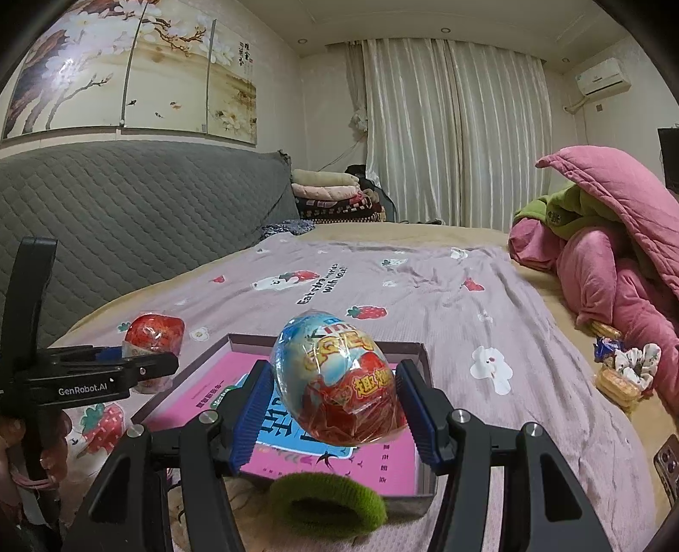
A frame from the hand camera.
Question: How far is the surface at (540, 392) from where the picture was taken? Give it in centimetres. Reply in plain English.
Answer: Relative to the camera, the surface at (540, 392) sits at a depth of 23.5 cm.

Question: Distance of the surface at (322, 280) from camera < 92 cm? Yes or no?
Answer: yes

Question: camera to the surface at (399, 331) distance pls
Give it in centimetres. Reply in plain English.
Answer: The surface at (399, 331) lies at roughly 43.7 cm from the camera.

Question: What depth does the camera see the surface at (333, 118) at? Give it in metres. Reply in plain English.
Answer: Along the camera's viewing axis, the surface at (333, 118) is 2.598 m out.

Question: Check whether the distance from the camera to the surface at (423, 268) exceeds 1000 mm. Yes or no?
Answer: no

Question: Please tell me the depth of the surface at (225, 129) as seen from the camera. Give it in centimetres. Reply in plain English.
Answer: From the viewpoint of this photo, the surface at (225, 129) is 144.2 cm away.

